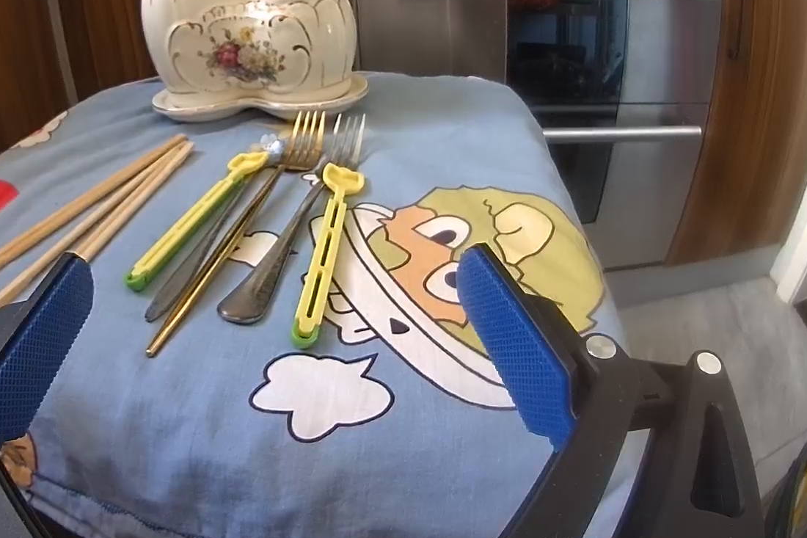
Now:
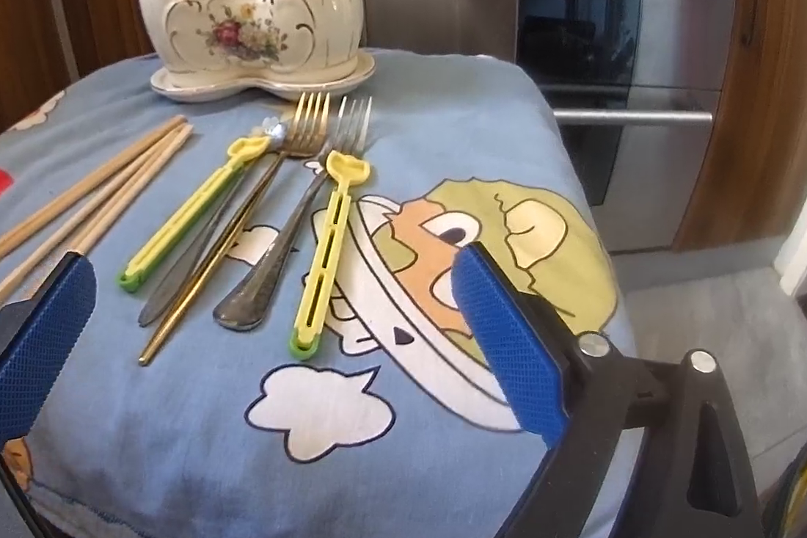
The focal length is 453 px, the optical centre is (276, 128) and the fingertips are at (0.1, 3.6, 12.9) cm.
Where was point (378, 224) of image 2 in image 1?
[373, 229]
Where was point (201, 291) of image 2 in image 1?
[204, 290]
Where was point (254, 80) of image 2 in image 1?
[252, 100]
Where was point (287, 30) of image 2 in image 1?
[285, 51]
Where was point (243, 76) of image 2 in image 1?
[242, 97]
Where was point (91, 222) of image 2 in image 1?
[96, 231]
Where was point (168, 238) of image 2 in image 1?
[172, 242]
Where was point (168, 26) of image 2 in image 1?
[170, 48]
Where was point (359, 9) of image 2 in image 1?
[353, 33]
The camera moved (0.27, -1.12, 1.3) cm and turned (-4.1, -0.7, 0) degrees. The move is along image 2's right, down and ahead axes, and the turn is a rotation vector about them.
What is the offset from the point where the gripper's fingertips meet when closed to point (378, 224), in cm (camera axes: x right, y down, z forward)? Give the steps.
Same point in image 1: (373, 229)
Lens distortion: small
Without the rotation = (373, 229) rotated by (4.1, 0.7, 0) degrees = (377, 196)
Disparity in y = 196 − 224 = -28 px
Pixels from centre = 196 − 128 = 68 px
Depth = (focal length × move down − pixels from centre × move ahead) ÷ disparity = (453 × (-1.12) − 68 × 1.3) ÷ (-28) = (-507.36 − 88.4) ÷ (-28) = -595.76 ÷ (-28) = 21.3 cm
Right of the camera ≈ 5.0 cm
Down from the camera ≈ 4.7 cm
Offset = (right, down, depth) − fingertips = (5.0, 4.7, 21.3) − (0.1, 3.6, 12.9) = (4.9, 1.1, 8.4) cm
Between the fingers? no
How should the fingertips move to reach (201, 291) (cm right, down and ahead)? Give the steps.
Same point in image 1: (204, 290)
Lens distortion: small
Without the rotation = (204, 290) rotated by (4.1, 0.7, 0) degrees = (211, 254)
Disparity in y = 254 − 291 = -37 px
Pixels from centre = 254 − 128 = 126 px
Depth = (focal length × move down − pixels from centre × move ahead) ÷ disparity = (453 × (-1.12) − 126 × 1.3) ÷ (-37) = (-507.36 − 163.8) ÷ (-37) = -671.16 ÷ (-37) = 18.1 cm
Right of the camera ≈ -3.2 cm
Down from the camera ≈ 6.9 cm
Offset = (right, down, depth) − fingertips = (-3.2, 6.9, 18.1) − (0.1, 3.6, 12.9) = (-3.3, 3.3, 5.2) cm
Between the fingers? no
